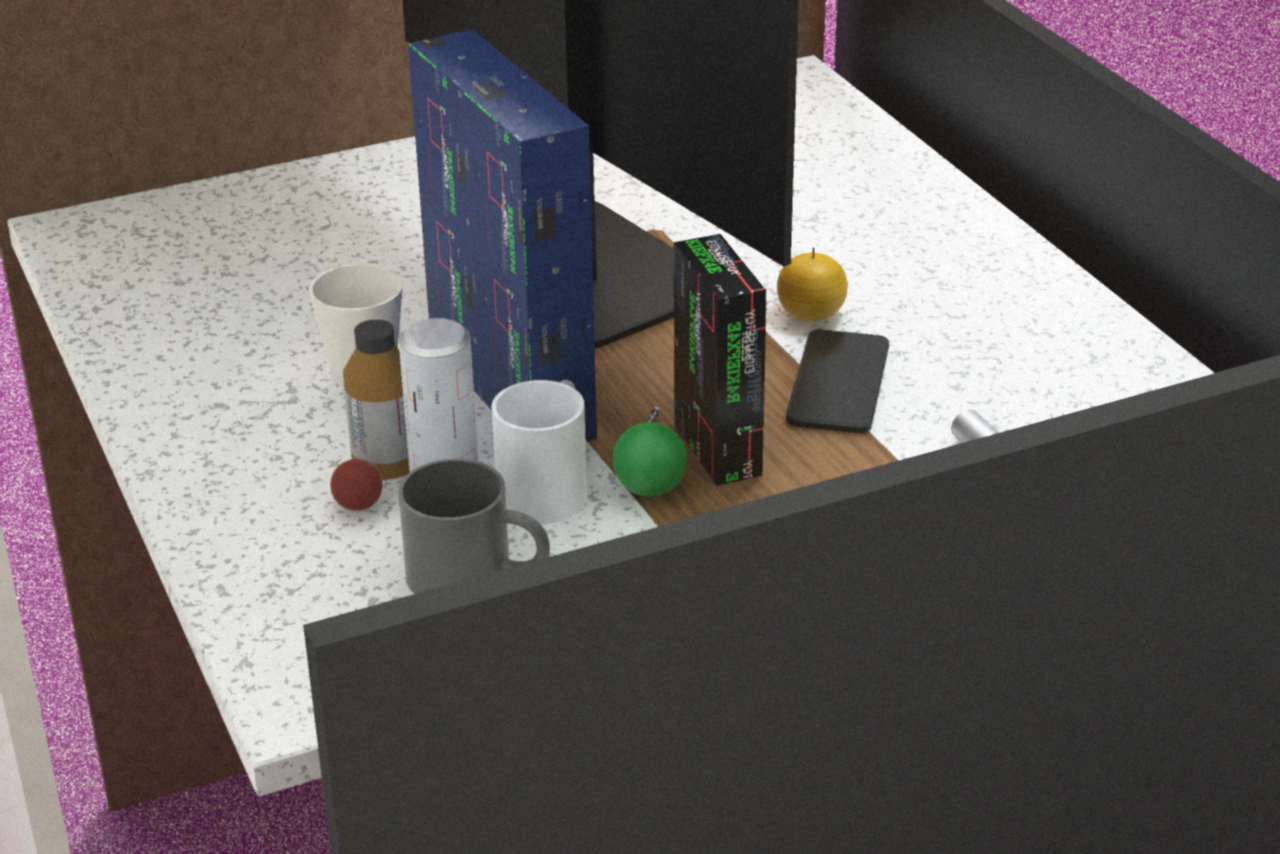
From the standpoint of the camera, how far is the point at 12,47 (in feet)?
6.617

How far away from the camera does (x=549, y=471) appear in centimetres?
165.7

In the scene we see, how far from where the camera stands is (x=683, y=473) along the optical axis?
1.695m

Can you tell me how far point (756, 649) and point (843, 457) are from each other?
540 millimetres

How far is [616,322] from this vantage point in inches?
75.08

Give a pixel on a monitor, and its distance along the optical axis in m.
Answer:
[658,119], 1.805 m

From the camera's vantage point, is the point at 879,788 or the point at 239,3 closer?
the point at 879,788

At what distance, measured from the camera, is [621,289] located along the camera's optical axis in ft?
6.410

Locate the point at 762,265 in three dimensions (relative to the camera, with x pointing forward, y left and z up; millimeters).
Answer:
(2008, -110, 146)

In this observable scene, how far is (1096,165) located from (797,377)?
0.381 m

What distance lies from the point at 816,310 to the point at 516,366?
30.0 centimetres

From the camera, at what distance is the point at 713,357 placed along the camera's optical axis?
166.2 cm

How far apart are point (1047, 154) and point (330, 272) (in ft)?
2.257

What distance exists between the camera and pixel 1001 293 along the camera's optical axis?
6.434 feet

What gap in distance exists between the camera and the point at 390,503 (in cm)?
170.7

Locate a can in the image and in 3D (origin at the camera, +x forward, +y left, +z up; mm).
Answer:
(438, 392), at (1654, 150, 26)

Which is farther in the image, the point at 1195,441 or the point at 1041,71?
the point at 1041,71

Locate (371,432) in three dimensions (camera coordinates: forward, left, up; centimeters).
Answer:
(170.9, 20.6, -0.4)

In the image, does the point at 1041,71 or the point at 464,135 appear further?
the point at 1041,71
